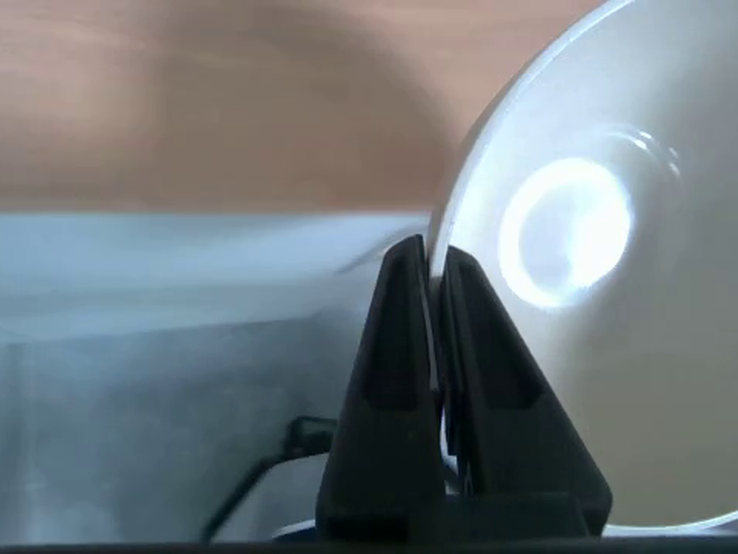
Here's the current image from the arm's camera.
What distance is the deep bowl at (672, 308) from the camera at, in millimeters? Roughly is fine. 164 millimeters.
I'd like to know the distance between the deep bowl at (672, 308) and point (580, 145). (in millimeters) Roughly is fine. 64 millimeters.
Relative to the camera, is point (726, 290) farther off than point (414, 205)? No.
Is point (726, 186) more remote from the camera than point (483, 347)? Yes.
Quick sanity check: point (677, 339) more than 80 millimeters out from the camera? Yes.
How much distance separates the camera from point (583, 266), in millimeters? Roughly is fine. 168 millimeters.
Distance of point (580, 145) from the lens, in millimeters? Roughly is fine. 153 millimeters.
